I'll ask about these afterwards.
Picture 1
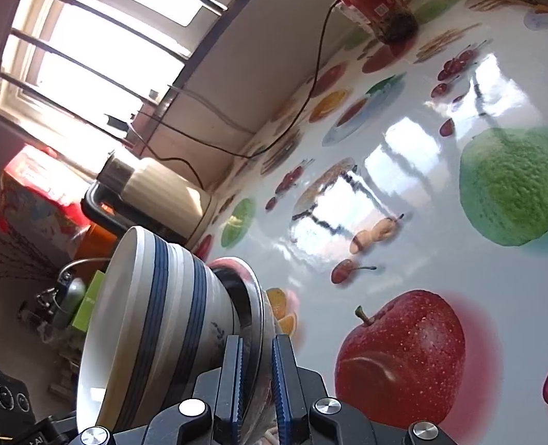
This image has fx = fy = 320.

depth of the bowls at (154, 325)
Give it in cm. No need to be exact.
10 cm
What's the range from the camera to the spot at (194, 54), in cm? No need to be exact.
61 cm
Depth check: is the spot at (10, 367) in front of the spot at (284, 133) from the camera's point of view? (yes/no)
No
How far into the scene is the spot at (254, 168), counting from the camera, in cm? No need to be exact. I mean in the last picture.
56 cm
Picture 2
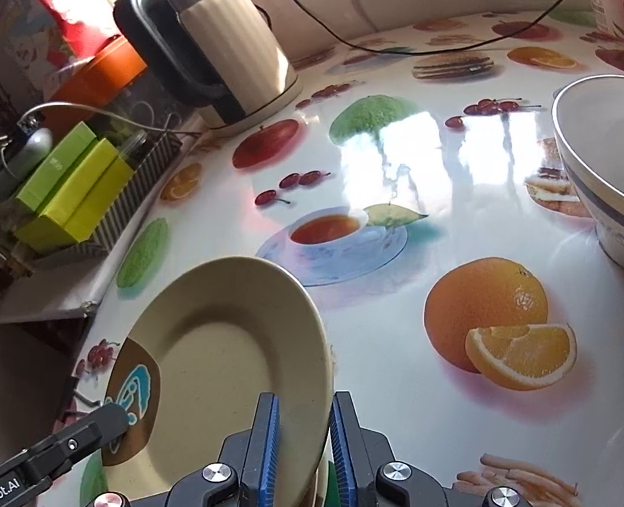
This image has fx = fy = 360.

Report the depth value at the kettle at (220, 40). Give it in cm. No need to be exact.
35 cm
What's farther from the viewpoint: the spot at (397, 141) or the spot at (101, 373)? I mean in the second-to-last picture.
The spot at (397, 141)
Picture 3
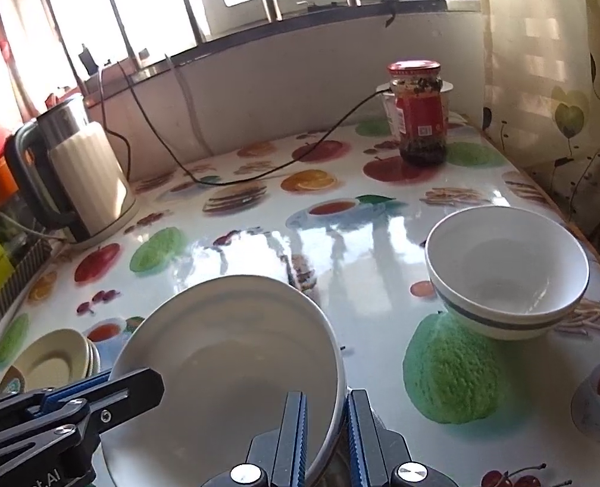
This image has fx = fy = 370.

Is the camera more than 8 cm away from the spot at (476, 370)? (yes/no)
Yes
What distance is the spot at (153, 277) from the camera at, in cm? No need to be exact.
40 cm
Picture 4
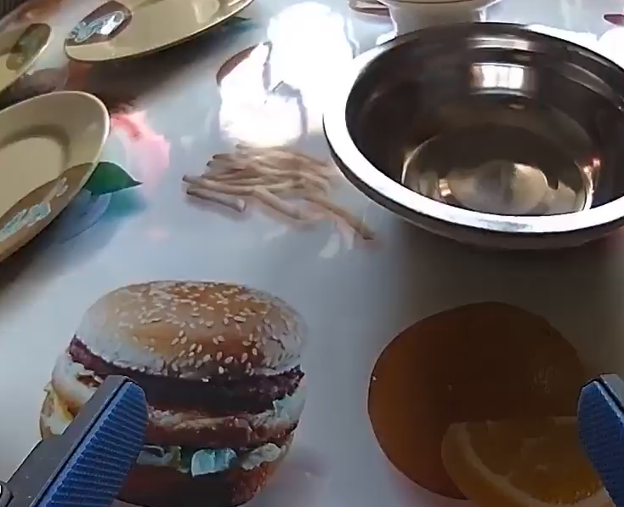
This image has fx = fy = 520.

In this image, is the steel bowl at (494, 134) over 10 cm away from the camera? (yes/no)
Yes
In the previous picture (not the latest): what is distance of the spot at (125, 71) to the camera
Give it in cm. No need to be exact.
62 cm
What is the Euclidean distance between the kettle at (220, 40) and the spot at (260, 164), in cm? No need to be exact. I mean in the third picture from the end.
17 cm
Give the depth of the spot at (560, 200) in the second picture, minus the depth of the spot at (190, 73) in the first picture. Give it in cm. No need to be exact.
-46 cm
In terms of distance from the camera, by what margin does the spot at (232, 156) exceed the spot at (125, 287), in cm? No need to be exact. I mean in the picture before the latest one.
27 cm
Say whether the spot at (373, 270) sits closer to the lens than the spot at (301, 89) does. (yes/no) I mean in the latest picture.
Yes
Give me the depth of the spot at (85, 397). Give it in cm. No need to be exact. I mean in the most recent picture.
17 cm
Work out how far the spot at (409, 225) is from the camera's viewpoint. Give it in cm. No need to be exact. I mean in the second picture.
22 cm
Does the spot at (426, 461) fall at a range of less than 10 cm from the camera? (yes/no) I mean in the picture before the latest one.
No
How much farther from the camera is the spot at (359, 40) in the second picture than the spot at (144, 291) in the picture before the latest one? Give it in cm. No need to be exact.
13 cm
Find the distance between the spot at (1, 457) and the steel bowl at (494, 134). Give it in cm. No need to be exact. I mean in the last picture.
23 cm
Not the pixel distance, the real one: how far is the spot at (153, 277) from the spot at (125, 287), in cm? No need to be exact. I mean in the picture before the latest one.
4 cm
